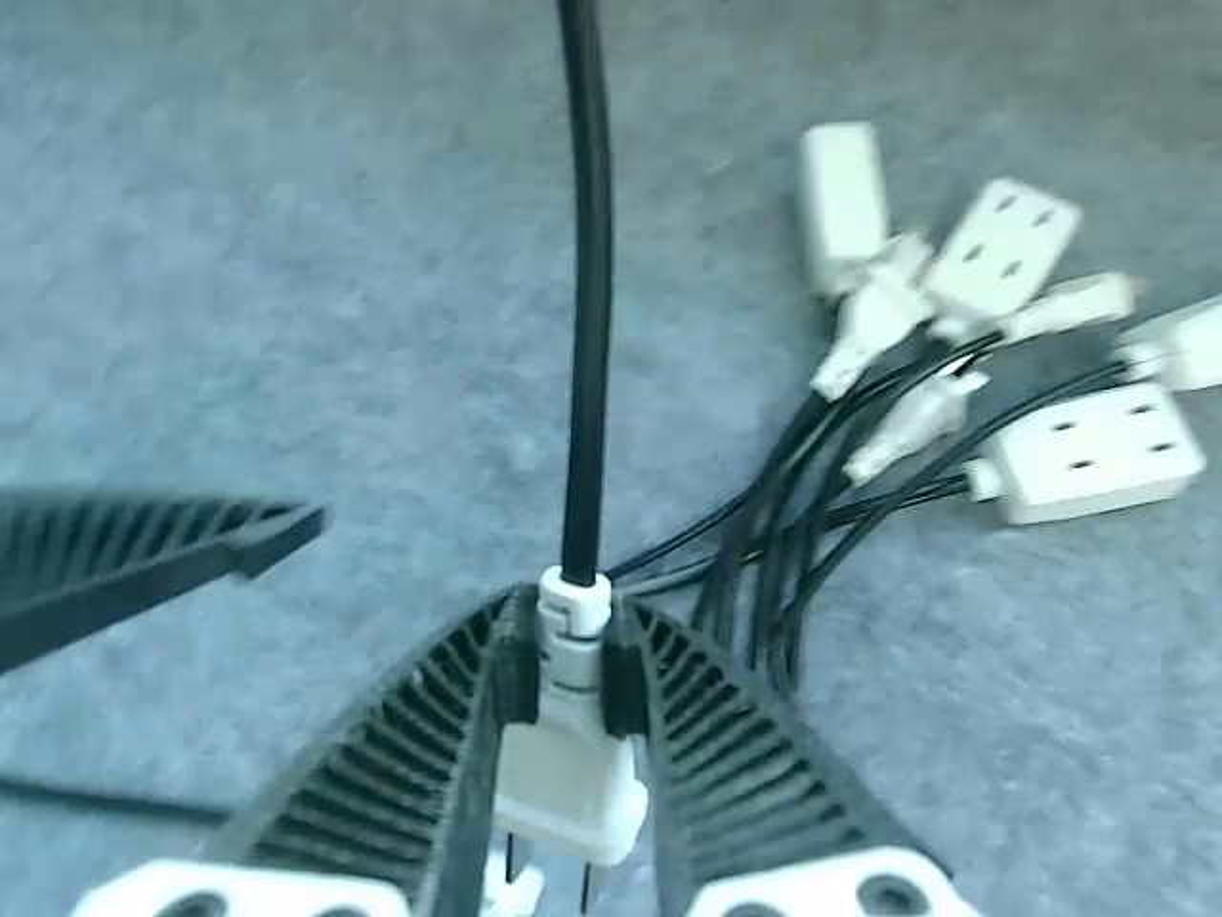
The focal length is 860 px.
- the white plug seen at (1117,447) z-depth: 23.3 cm
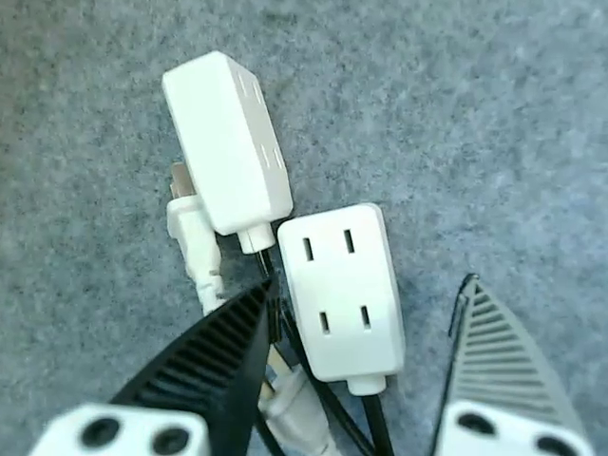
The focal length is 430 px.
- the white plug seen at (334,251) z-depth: 12.0 cm
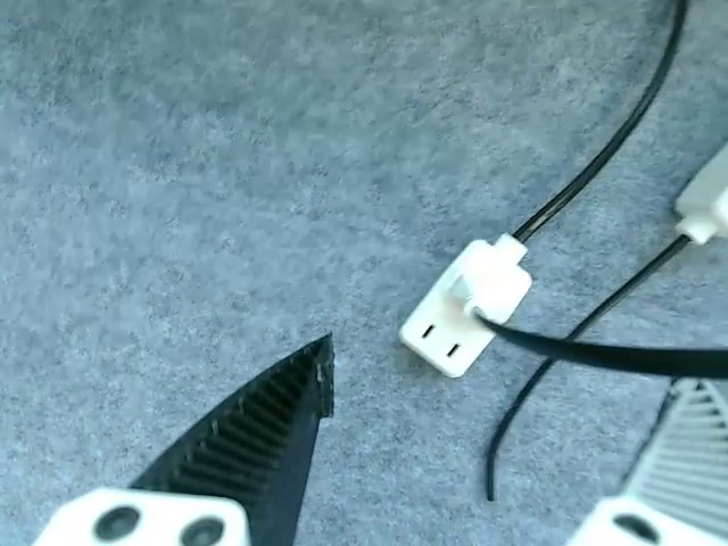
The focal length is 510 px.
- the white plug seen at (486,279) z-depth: 18.9 cm
